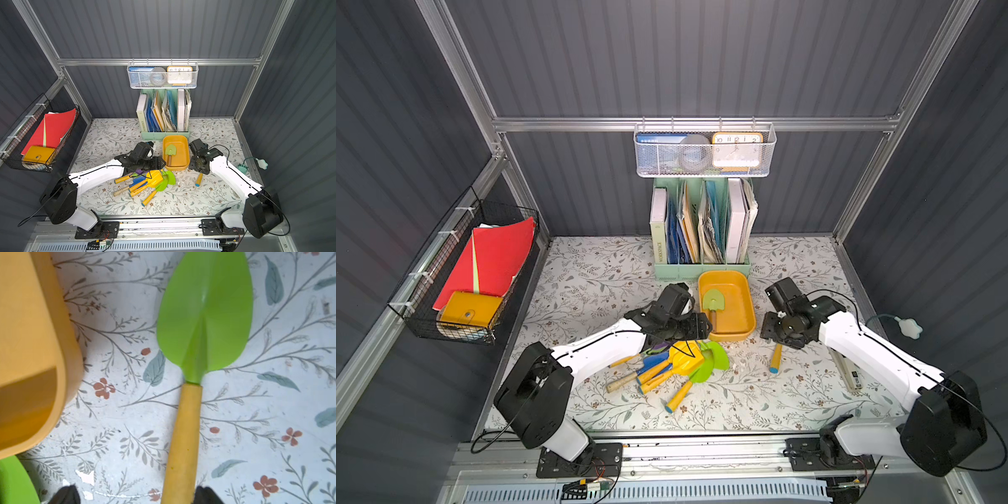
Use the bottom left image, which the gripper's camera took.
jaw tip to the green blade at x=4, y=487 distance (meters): 0.196
